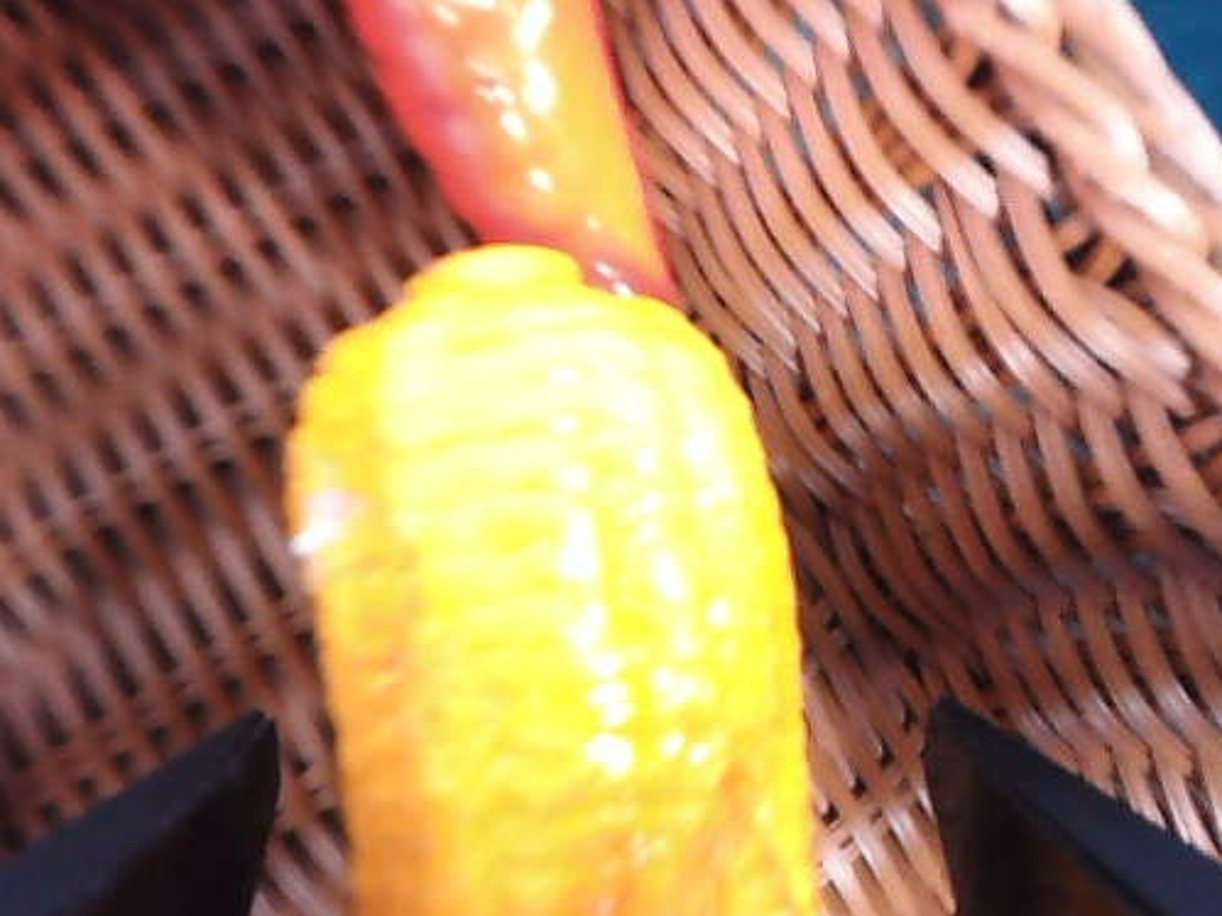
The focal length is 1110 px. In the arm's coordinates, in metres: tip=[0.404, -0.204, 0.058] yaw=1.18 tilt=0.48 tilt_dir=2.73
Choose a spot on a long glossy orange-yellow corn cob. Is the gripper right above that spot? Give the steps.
Long glossy orange-yellow corn cob: at (549, 691)
Where the gripper would land: (614, 736)
Gap right in the image: about -0.006 m
Gap up in the image: about 0.007 m
Image right, in the arm's axes = (cos(yaw), sin(yaw)) = (cos(1.18), sin(1.18)) = (0.381, 0.925)
Image up, in the arm's axes = (-sin(yaw), cos(yaw)) = (-0.925, 0.381)
Move = gap right * image right + gap up * image up = -0.006 * (0.381, 0.925) + 0.007 * (-0.925, 0.381) = (-0.009, -0.003) m
Target = tip + move = (0.404, -0.204) + (-0.009, -0.003) = (0.395, -0.207) m
Distance to move = sqrt((-0.009)^2 + (-0.003)^2) = 0.009 m
Lined up (within 0.02 m)? 0.009 < 0.02, so yes
